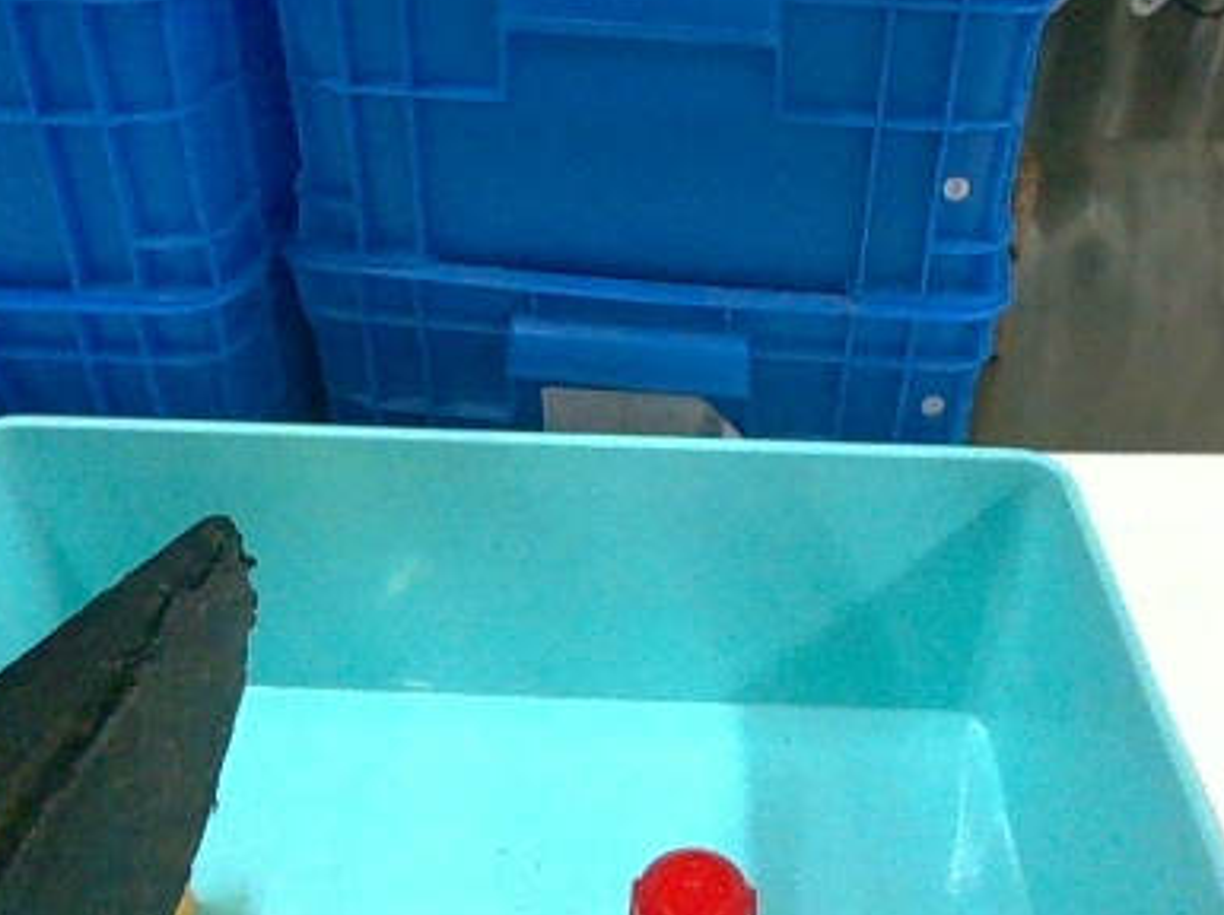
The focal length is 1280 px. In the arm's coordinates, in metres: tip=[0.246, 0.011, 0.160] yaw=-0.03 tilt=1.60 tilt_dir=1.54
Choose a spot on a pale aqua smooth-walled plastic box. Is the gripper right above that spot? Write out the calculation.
Pale aqua smooth-walled plastic box: at (583, 544)
Going straight down, the gripper lands: below the picture
Error right in the picture: about -0.034 m
Error up in the picture: about 0.216 m
Picture right, in the arm's axes = (cos(yaw), sin(yaw)) = (cos(-0.03), sin(-0.03)) = (1.000, -0.030)
Picture up, in the arm's axes = (-sin(yaw), cos(yaw)) = (0.030, 1.000)
Move = error right * picture right + error up * picture up = -0.034 * (1.000, -0.030) + 0.216 * (0.030, 1.000) = (-0.028, 0.217) m
Target = tip + move = (0.246, 0.011) + (-0.028, 0.217) = (0.218, 0.228) m
Length of the move = sqrt((-0.028)^2 + 0.217^2) = 0.219 m
Lined up (within 0.02 m)? 0.219 >= 0.02, so no
